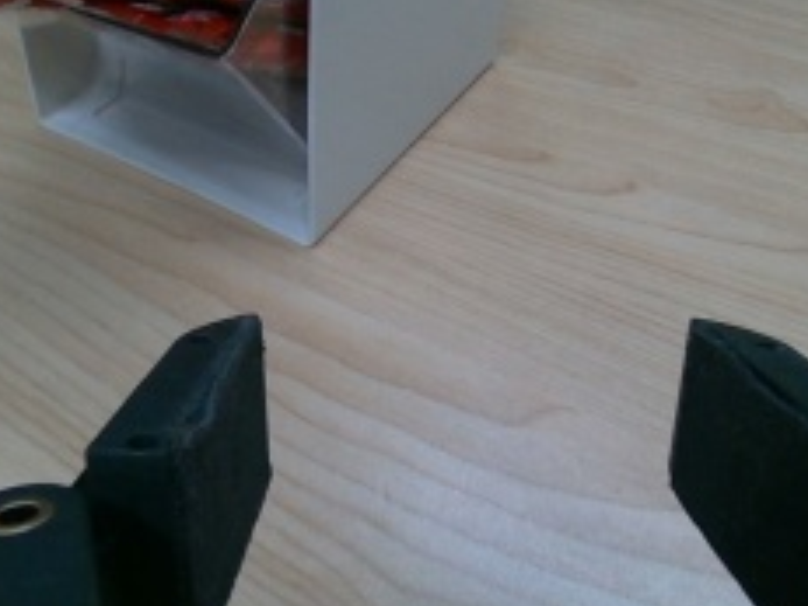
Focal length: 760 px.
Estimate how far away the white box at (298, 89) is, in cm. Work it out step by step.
Physical size ≈ 15.8 cm
Edges: (107, 153), (499, 24)
Apparent size = √((499 − 107)² + (153 − 24)²) = 413 px
Depth = focal length × physical size ÷ apparent size = 760 × 15.8 ÷ 413 = 29.1 cm
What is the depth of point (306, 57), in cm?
21.8
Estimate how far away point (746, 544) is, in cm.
8.8
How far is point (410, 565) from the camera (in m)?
0.185
